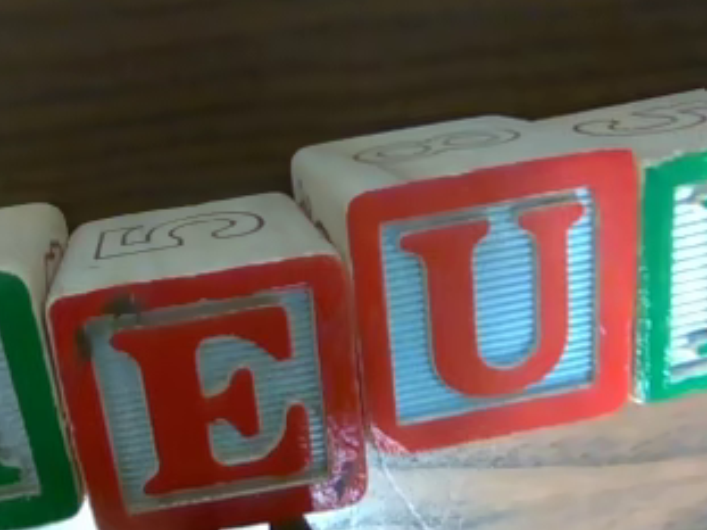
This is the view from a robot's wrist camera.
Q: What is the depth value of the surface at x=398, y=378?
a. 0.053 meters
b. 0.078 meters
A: b
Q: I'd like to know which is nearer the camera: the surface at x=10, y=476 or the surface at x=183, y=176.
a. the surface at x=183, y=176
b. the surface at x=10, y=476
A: b
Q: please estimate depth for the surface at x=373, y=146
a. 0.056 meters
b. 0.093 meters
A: b
